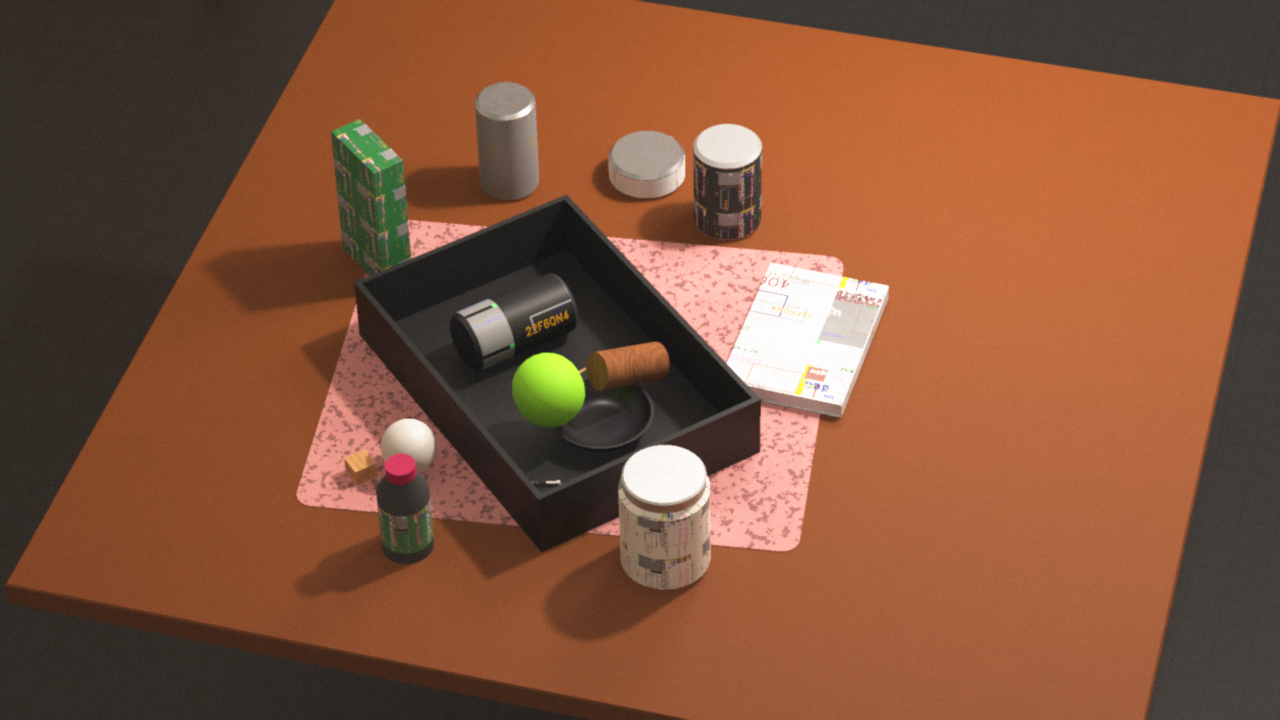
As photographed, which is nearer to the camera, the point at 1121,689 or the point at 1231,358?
the point at 1121,689

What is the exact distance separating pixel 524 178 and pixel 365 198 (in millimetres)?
226

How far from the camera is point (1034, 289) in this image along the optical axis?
11.854 ft

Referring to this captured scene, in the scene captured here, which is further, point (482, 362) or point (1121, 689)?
point (482, 362)

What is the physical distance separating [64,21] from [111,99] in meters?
0.207

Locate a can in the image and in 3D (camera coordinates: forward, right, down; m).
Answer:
(727, 181), at (3.618, 0.094, -0.192)

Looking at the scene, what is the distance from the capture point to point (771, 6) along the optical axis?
16.362 ft

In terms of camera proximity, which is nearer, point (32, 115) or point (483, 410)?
point (483, 410)

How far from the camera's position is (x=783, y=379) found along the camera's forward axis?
3490 mm

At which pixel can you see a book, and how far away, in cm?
(807, 338), 353.5 cm

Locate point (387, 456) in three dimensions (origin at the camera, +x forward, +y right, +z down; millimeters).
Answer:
(3395, -255, 97)

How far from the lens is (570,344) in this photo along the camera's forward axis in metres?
3.557

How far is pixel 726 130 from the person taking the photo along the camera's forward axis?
364.5 centimetres

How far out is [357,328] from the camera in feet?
11.764

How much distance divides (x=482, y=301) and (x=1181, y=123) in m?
0.857

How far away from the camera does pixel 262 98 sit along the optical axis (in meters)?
4.850

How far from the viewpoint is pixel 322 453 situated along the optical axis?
11.314ft

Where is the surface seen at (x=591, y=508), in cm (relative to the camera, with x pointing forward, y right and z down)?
(334.2, -4.8, 14.7)

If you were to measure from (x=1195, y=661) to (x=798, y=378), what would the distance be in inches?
32.00
